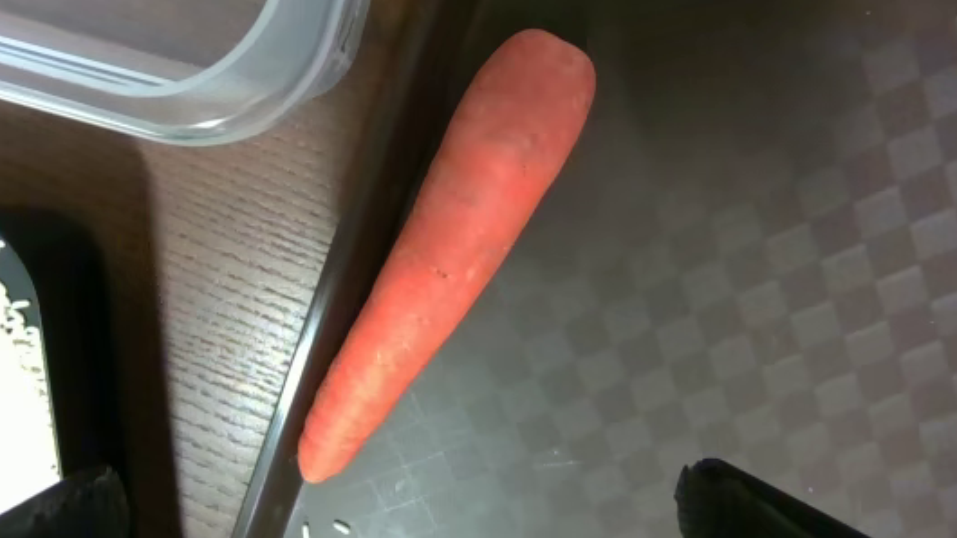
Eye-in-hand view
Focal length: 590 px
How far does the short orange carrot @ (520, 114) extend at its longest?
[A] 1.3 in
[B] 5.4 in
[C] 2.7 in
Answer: [B]
